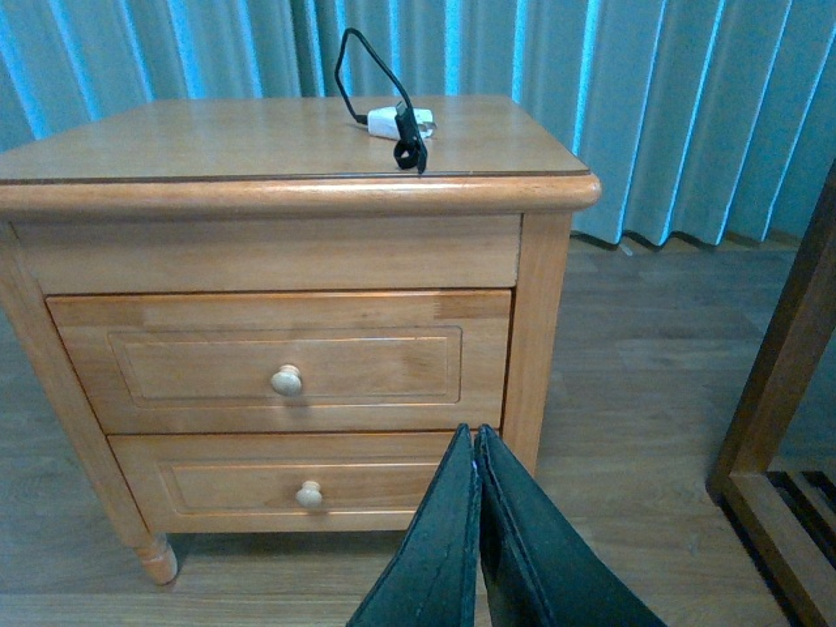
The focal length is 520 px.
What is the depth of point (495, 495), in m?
0.08
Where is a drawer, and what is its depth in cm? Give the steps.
Pixel: (396, 359)
Edges: (74, 366), (504, 359)
Size in the image = sqrt((504 - 74)^2 + (366 - 359)^2) = 430 px
Actual size: about 36.6 cm
Distance = focal length * actual size / size in the image = 520 * 36.6 / 430 = 44.3 cm
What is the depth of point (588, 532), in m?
0.67
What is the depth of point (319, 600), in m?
0.60
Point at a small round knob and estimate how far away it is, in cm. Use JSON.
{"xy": [285, 382], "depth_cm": 42.6}
